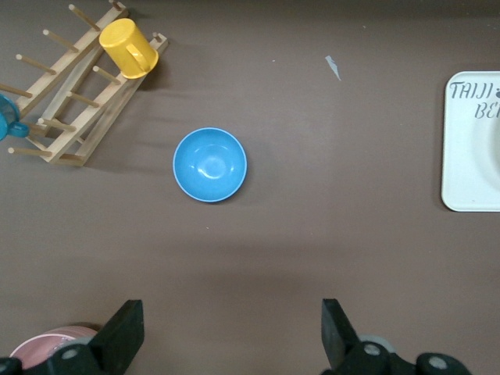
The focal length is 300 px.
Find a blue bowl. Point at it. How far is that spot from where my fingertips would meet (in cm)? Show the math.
Where the fingertips would meet: at (233, 305), depth ≈ 16.4 cm
Blue bowl: at (209, 164), depth ≈ 58.8 cm
Forward = object depth − fingertip depth = 58.8 − 16.4 = 42.4 cm
Right of the fingertips ≈ -7.3 cm
Down from the fingertips ≈ -11.4 cm
Distance = √(forward² + right² + down²) = √(42.4² + (-7.3)² + (-11.4)²) = 44.5 cm
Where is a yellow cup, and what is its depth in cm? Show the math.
Position in the image: (128, 49)
Opposite edges: (113, 60), (144, 36)
Size in pixels = √((144 − 113)² + (60 − 36)²) = 39 px
Physical size ≈ 6.6 cm
Depth = focal length × physical size / size in pixels = 300 × 6.6 / 39 = 50.8 cm
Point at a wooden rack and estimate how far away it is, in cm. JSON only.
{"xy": [72, 136], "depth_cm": 53.7}
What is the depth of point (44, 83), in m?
0.539
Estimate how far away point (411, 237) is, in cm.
59.2
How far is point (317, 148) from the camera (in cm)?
59.3
